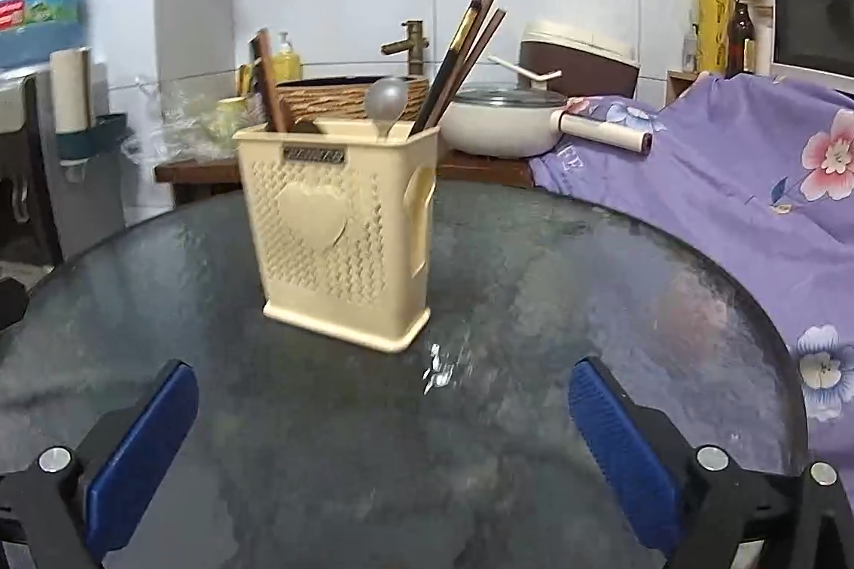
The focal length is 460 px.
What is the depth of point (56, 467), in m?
0.060
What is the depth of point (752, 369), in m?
0.267
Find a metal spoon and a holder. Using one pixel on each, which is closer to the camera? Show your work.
Metal spoon: at (387, 96), depth ≈ 34.5 cm
Holder: at (337, 202), depth ≈ 30.9 cm
Comparison: 30.9 < 34.5
Answer: holder
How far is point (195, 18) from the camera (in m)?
1.043
